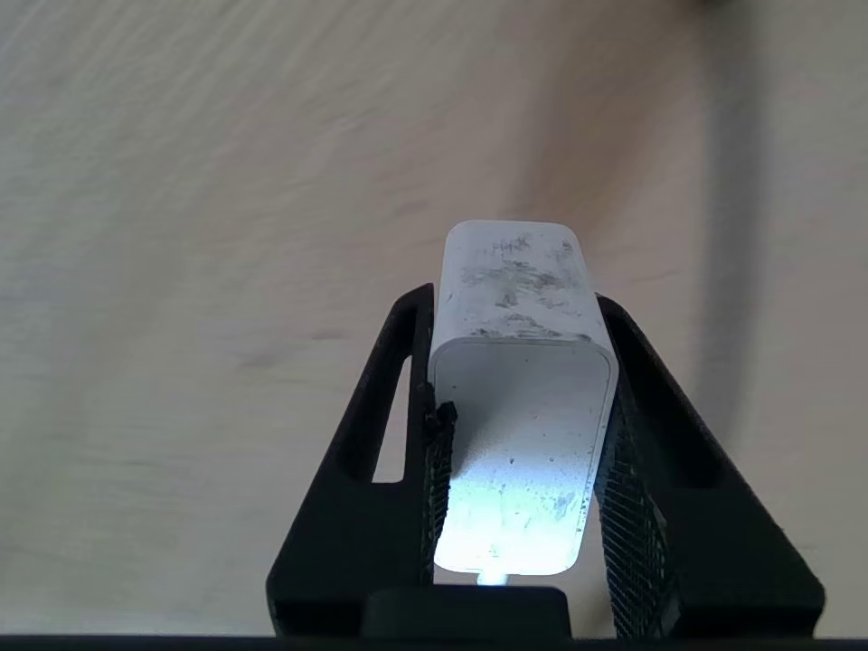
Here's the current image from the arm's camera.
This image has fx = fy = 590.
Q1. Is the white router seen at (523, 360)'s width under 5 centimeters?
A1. Yes.

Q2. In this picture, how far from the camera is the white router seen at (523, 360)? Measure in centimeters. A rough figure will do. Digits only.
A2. 9

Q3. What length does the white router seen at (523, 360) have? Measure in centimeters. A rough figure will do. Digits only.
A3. 7

